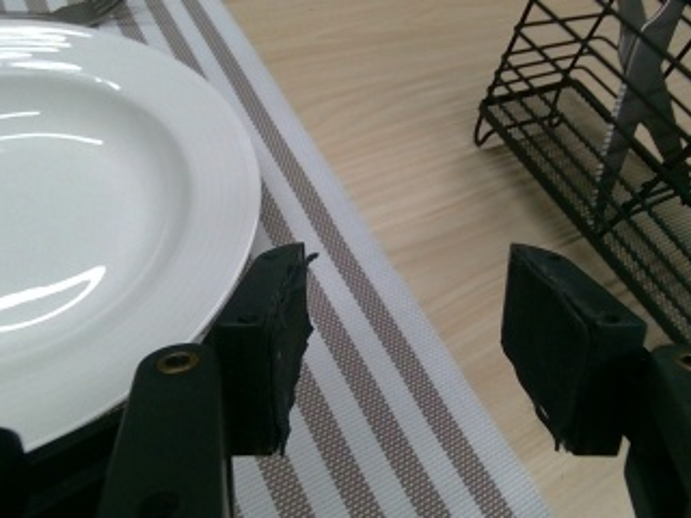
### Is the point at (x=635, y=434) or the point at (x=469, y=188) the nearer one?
the point at (x=635, y=434)

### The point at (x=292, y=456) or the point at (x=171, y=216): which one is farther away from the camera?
the point at (x=171, y=216)

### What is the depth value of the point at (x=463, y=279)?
around 232 mm

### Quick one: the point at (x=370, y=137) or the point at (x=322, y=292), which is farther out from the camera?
the point at (x=370, y=137)

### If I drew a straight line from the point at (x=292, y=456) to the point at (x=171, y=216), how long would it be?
around 113 mm

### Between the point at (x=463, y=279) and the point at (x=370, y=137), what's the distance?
around 104 mm

